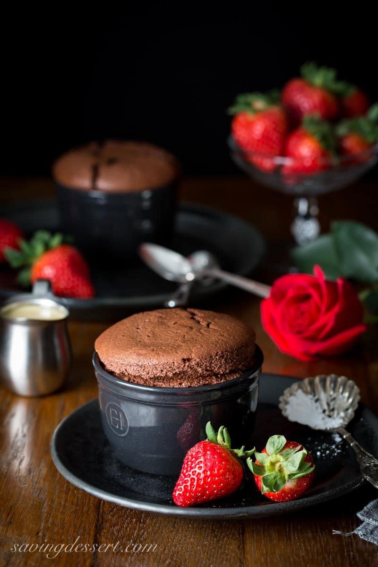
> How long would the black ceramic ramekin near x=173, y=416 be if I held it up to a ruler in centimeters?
about 8.3 cm
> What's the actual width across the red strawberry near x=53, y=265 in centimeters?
about 4.3 cm
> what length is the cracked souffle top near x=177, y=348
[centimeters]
about 8.6 cm
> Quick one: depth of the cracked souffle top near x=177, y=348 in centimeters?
about 59.9 cm
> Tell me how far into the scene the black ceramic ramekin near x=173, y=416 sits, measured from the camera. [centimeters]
about 59.1 cm
